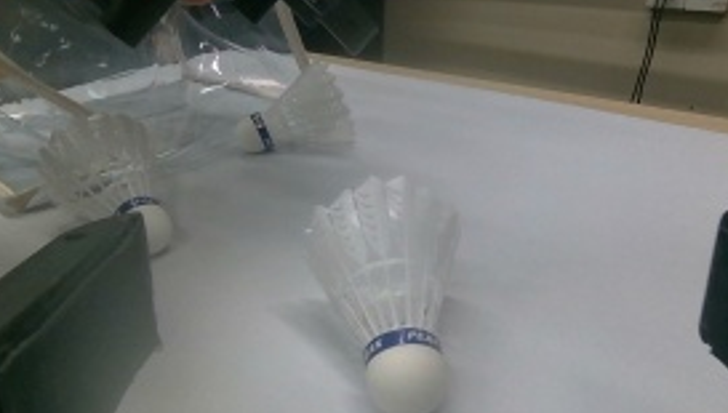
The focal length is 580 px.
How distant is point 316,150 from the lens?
16.00 inches

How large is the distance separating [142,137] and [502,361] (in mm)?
226

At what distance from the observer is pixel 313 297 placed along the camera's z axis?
0.250 metres

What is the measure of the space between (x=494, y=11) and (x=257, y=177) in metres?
1.494

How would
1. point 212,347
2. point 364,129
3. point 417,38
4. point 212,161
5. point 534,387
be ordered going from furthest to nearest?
point 417,38, point 364,129, point 212,161, point 212,347, point 534,387

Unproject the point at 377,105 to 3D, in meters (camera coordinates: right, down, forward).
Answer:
(0.012, -0.087, 0.494)

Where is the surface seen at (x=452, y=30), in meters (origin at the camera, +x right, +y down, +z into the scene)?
(0.276, -0.553, 1.799)

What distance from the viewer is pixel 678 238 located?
27.8 cm

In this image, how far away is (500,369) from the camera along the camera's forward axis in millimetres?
207

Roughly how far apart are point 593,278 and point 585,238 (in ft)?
0.112

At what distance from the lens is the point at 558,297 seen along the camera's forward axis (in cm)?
24.2

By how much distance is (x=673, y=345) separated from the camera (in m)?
0.212

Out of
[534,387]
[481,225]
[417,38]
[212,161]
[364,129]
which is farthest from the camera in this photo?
[417,38]

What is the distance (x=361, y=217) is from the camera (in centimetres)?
21.0

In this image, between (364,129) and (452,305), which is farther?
(364,129)

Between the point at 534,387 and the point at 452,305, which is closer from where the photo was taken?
the point at 534,387

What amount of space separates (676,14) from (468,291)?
1.435m

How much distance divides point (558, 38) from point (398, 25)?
0.560m

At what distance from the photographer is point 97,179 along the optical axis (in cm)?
29.0

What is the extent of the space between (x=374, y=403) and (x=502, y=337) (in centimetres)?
6.3

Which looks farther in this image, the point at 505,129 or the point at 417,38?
the point at 417,38

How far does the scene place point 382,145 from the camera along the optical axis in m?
0.408

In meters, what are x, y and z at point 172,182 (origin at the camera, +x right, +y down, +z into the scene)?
(-0.121, -0.015, 0.369)
